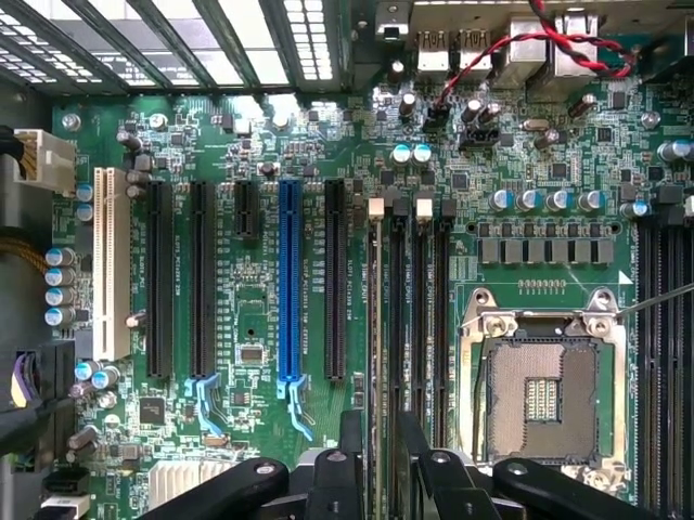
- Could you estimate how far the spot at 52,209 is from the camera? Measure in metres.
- The depth is 0.20 metres.
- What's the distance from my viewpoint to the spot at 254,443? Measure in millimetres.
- 201 millimetres from the camera.
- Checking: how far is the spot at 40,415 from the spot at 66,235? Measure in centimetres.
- About 9 centimetres apart.
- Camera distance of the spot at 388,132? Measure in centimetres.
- The camera is 20 centimetres from the spot at 388,132.
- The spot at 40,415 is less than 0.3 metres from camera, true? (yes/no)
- yes
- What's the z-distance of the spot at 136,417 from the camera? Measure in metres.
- Maybe 0.20 metres.
